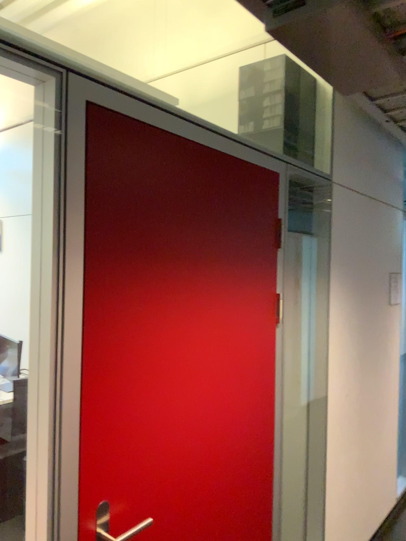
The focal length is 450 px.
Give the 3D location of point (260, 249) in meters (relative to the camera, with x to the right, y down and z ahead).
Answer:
(0.22, -0.06, 1.70)

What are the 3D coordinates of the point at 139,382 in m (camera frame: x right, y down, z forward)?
(-0.17, 0.32, 1.21)

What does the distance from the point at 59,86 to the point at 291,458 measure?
1921 mm

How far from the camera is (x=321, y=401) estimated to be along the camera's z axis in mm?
2242

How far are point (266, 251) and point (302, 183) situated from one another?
2.03ft

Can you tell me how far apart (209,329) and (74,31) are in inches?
113

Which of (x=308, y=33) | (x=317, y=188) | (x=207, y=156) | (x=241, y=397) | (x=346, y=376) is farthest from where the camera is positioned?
(x=346, y=376)

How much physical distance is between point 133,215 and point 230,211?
0.46 metres

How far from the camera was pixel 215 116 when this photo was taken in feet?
9.14

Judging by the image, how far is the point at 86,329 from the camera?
107 cm

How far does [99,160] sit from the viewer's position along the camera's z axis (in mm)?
1083

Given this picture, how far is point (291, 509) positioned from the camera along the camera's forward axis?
7.00 ft

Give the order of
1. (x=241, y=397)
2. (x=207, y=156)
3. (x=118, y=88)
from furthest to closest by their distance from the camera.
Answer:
(x=241, y=397) > (x=207, y=156) > (x=118, y=88)

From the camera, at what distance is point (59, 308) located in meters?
1.01

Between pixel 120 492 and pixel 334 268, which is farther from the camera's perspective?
pixel 334 268

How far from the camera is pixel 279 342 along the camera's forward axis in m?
1.90

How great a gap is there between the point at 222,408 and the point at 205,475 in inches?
8.6

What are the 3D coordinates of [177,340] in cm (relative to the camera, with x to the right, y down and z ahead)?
(-7, 23, 134)

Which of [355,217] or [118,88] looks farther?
[355,217]

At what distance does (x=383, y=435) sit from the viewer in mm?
3020

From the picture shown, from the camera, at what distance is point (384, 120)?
1.82 metres

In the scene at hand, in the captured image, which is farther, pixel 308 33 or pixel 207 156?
pixel 207 156

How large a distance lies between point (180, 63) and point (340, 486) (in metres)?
2.68
